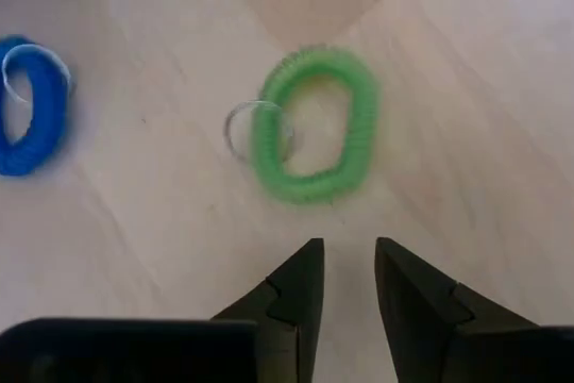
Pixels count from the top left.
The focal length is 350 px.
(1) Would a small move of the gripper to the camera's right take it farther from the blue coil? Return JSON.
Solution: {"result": "yes"}
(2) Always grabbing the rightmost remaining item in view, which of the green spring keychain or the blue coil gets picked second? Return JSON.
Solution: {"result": "the blue coil"}
